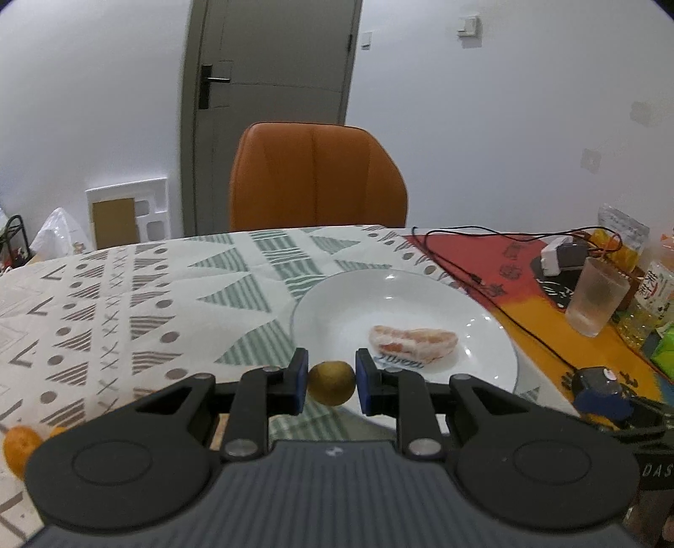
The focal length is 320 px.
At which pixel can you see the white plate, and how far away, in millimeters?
(333,312), 298 millimeters

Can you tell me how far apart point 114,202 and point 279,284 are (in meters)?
1.422

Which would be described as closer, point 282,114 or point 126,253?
point 126,253

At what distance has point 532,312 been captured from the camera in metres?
0.391

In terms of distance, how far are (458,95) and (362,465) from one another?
1159mm

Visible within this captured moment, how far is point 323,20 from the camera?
48.26 inches

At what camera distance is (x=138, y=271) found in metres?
0.344

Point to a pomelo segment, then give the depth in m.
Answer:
(413, 344), 0.269 m

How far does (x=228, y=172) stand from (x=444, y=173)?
1063 millimetres

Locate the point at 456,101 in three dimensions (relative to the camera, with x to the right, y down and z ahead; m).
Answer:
(0.431, -0.629, 0.904)

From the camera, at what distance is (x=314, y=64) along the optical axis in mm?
1353

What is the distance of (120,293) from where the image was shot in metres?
0.303

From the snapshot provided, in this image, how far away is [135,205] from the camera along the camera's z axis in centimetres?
132.7

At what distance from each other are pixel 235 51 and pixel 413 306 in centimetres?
152.3

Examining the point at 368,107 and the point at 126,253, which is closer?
the point at 126,253

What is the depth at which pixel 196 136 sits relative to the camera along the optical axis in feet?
4.351

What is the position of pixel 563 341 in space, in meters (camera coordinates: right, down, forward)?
(0.315, 0.082, 0.339)

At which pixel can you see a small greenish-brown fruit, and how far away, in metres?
[332, 382], 0.125 metres

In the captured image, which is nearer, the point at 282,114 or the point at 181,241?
the point at 181,241

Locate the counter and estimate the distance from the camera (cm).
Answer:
(127, 304), 28.2 cm

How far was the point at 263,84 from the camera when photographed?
52.06 inches
